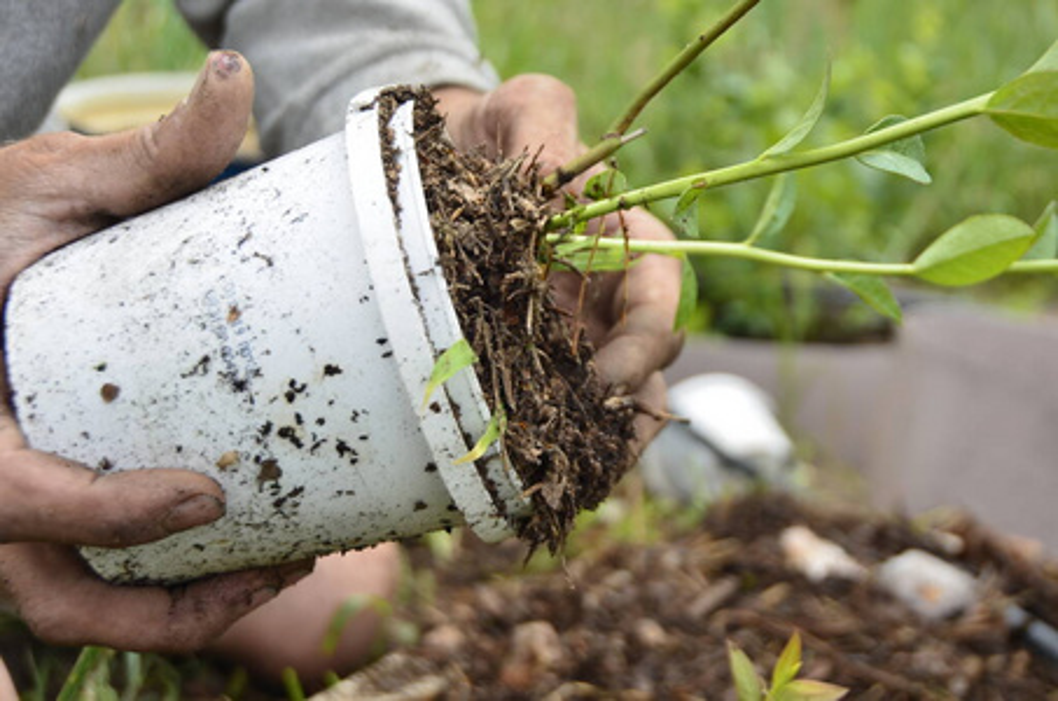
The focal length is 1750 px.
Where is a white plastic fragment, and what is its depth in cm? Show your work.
Position in the image: (928, 585)
Edges: (879, 566), (975, 599)
Size in the image = √((975 − 879)² + (599 − 566)²) = 102 px
True size ≈ 4.9 cm
Depth = focal length × true size ÷ size in the image = 1750 × 4.9 ÷ 102 = 84.1 cm
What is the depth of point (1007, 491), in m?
1.05
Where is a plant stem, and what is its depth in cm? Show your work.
Position in the image: (771, 164)
Edges: (547, 225), (986, 103)
Size in the image = √((986 − 547)² + (225 − 103)²) = 456 px
True size ≈ 14.1 cm
Depth = focal length × true size ÷ size in the image = 1750 × 14.1 ÷ 456 = 54.1 cm
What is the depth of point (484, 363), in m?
0.54
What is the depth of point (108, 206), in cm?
58.3
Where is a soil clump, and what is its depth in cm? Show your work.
Position in the image: (519, 325)
Edges: (426, 92), (589, 508)
Size in the image = √((589 − 426)² + (508 − 92)²) = 447 px
True size ≈ 14.2 cm
Depth = focal length × true size ÷ size in the image = 1750 × 14.2 ÷ 447 = 55.6 cm
